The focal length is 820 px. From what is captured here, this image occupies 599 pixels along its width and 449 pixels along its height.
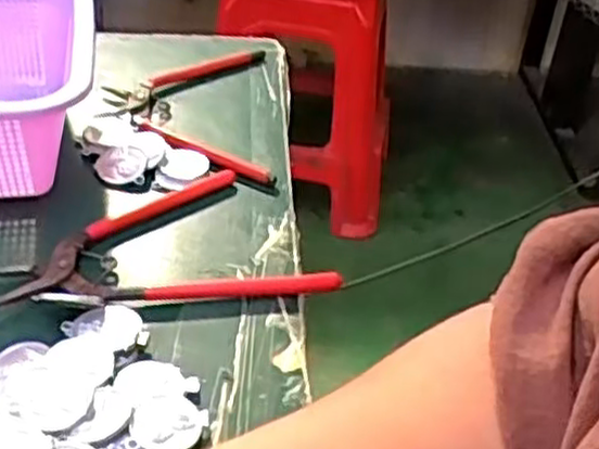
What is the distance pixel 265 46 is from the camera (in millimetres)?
627

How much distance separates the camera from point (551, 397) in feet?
0.953

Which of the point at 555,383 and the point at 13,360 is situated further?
the point at 13,360

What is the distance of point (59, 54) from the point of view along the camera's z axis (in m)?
0.549

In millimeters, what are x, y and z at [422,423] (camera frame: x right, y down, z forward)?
(43, 69, 285)

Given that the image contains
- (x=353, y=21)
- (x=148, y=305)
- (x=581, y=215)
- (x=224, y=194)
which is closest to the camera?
(x=581, y=215)

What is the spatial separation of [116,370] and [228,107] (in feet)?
0.832

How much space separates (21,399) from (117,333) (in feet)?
0.174

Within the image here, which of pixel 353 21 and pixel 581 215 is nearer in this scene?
pixel 581 215

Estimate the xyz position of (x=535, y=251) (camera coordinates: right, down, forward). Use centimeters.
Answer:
(9.4, 1.1, 32.7)

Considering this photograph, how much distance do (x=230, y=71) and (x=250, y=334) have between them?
28.6 cm

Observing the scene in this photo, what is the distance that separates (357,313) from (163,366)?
1145 mm

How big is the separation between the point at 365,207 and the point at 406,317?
27.6 centimetres

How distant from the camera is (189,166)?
1.589ft

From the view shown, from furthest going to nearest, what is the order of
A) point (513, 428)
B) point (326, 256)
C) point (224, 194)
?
point (326, 256), point (224, 194), point (513, 428)

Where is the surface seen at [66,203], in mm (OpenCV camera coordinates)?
(-132, -12, 461)

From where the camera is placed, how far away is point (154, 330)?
14.90 inches

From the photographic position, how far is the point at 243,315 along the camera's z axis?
15.37 inches

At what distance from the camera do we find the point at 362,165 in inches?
64.86

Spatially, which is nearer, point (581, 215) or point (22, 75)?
point (581, 215)

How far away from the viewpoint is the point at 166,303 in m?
0.394

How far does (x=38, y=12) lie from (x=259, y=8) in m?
1.019

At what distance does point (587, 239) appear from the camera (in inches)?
13.26
